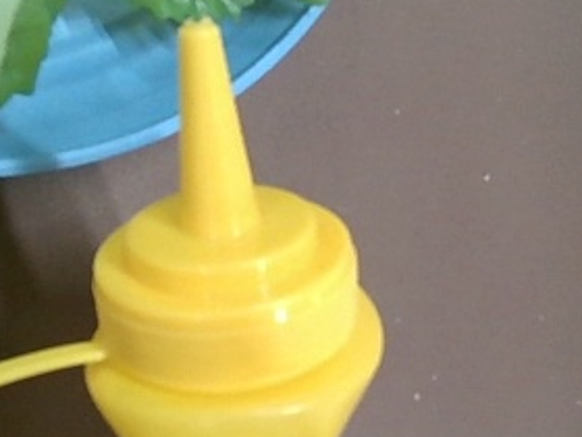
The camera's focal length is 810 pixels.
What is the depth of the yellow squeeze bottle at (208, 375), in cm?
11.4
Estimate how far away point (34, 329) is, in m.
0.180
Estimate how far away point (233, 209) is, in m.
0.108
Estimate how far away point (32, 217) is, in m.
0.175
